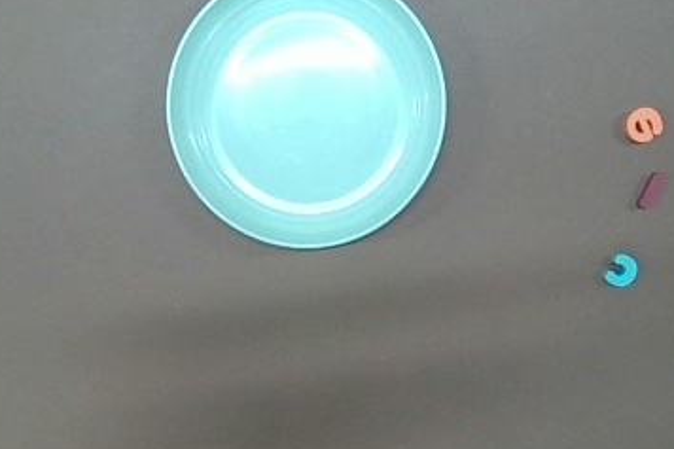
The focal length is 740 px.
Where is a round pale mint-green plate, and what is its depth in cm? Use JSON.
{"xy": [307, 99], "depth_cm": 53.4}
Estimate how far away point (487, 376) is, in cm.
57.8
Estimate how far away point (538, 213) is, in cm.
55.5
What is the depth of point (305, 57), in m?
0.53
